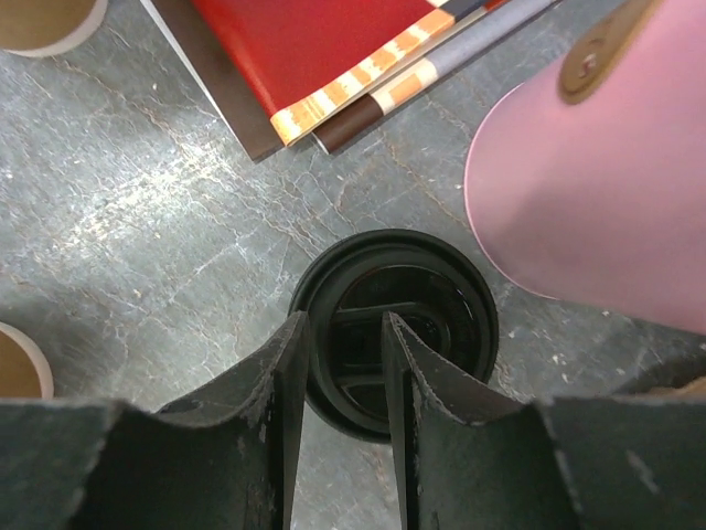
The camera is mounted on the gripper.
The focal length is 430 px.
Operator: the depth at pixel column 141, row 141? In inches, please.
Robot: Somewhere near 7.2 inches.
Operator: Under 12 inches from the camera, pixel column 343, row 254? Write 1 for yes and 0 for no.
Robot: 1
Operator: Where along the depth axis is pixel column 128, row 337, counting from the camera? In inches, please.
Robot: I'd estimate 7.3 inches.
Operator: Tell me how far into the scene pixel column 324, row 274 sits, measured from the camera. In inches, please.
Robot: 6.8 inches or so.
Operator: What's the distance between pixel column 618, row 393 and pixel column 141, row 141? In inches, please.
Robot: About 9.8 inches.
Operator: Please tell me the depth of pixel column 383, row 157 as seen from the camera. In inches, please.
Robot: It's about 7.5 inches away.
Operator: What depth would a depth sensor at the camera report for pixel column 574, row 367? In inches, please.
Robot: Depth: 8.1 inches.
